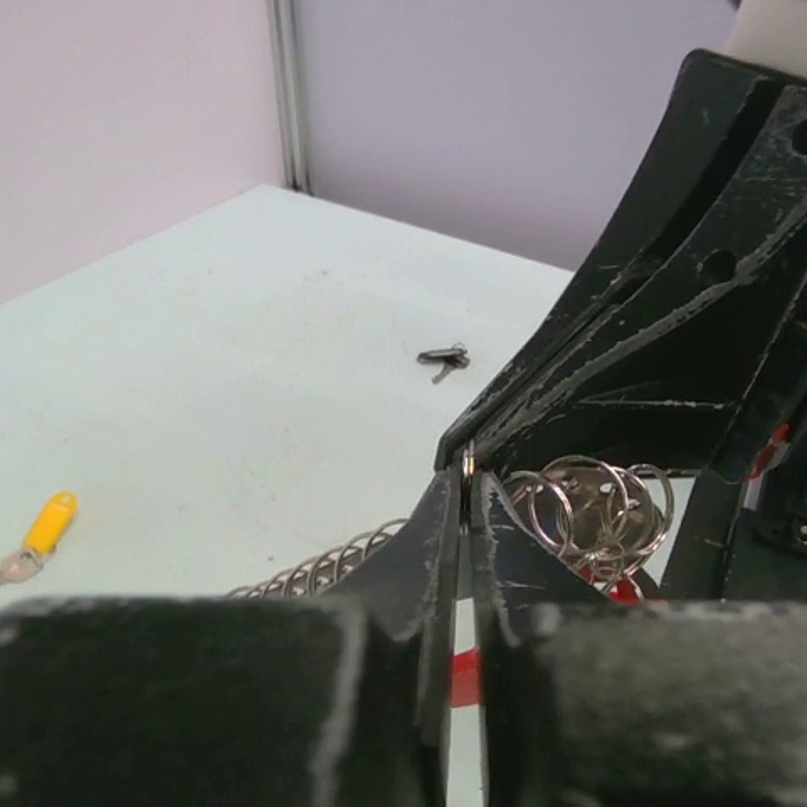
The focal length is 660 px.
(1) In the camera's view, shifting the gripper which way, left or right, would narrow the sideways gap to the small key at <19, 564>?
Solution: Left
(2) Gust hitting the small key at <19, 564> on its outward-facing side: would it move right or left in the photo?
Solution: Right
